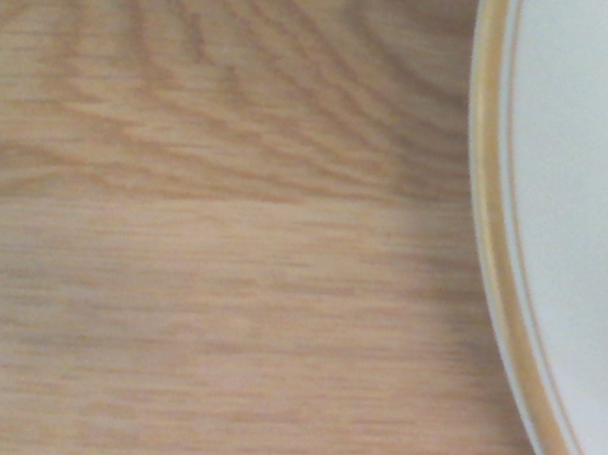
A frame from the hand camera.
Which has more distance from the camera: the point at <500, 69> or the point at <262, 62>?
The point at <262, 62>
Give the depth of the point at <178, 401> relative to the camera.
20.7 cm
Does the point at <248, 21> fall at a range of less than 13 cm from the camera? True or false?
False
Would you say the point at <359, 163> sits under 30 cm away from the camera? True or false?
True
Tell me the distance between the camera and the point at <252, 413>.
20.6 cm
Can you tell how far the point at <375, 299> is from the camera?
20.3 cm
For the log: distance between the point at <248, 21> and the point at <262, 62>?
0.8 cm
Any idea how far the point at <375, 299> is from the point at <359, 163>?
2.5 cm
